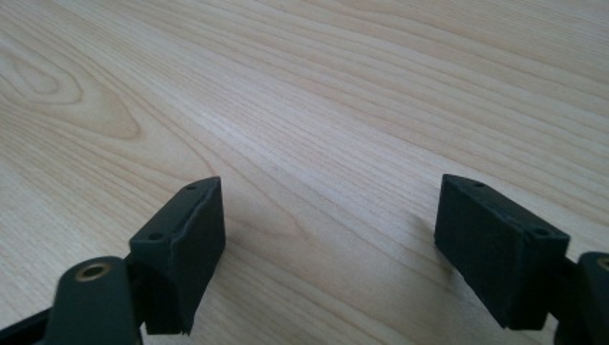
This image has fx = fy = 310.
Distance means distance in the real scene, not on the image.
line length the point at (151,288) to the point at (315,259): 5.5 cm.
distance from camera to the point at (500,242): 6.5 cm.
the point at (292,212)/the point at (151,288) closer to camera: The point at (151,288).
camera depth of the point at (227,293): 9.8 cm.
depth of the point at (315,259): 10.3 cm.
